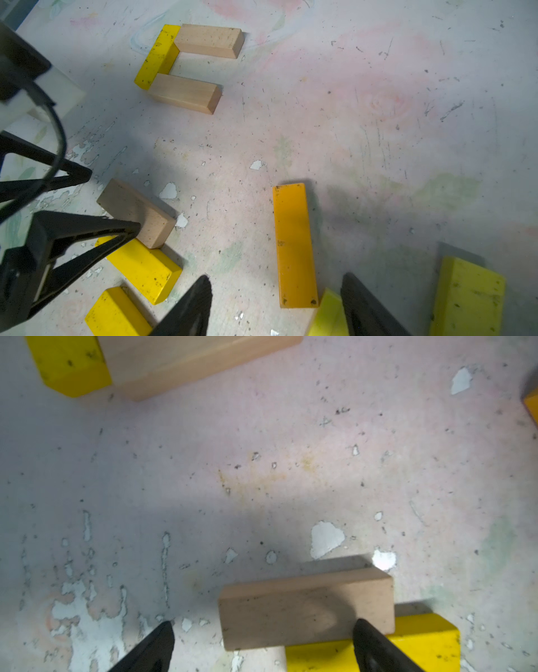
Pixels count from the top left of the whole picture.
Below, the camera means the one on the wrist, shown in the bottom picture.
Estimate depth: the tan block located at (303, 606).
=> Roughly 97 mm.
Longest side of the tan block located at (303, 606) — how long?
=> Roughly 89 mm.
